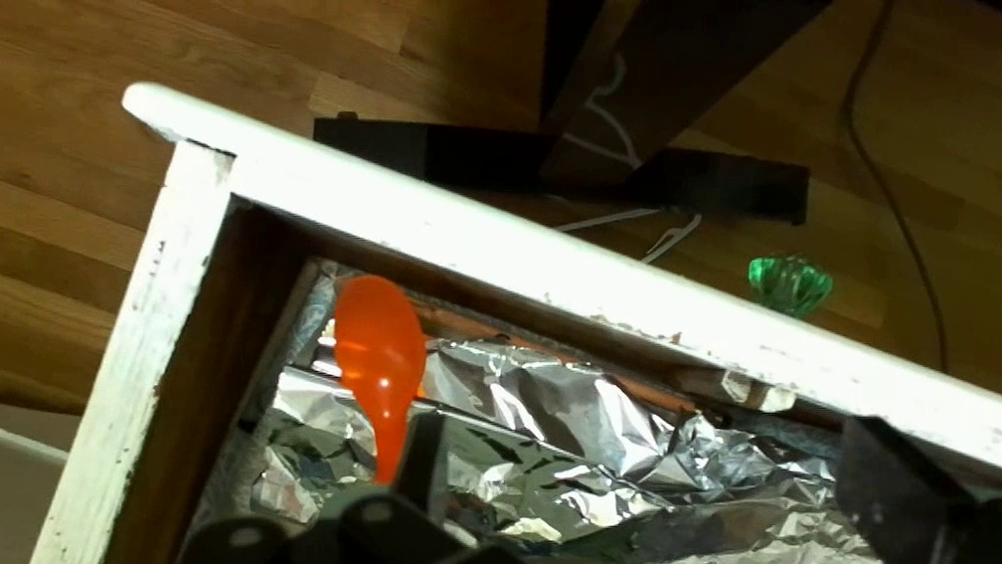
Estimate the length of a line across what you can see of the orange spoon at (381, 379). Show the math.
True span: about 3.0 cm
Opposite edges: (341, 379), (421, 379)
Span in the image = 421 - 341 = 80 px
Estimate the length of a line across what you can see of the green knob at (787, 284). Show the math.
True span: about 3.0 cm
Opposite edges: (747, 269), (825, 298)
Span in the image = sqrt((825 - 747)^2 + (298 - 269)^2) = 83 px
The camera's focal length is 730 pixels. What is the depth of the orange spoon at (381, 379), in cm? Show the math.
Distance = focal length * true span / span in the image = 730 * 3.0 / 80 = 27.4 cm
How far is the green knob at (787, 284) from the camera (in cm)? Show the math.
Distance = focal length * true span / span in the image = 730 * 3.0 / 83 = 26.4 cm
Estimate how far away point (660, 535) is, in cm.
29.5
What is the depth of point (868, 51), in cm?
102.3
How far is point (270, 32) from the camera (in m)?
0.951
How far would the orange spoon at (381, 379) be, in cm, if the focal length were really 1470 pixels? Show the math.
Distance = focal length * true span / span in the image = 1470 * 3.0 / 80 = 55.1 cm
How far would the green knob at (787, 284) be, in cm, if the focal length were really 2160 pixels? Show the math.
Distance = focal length * true span / span in the image = 2160 * 3.0 / 83 = 78.1 cm
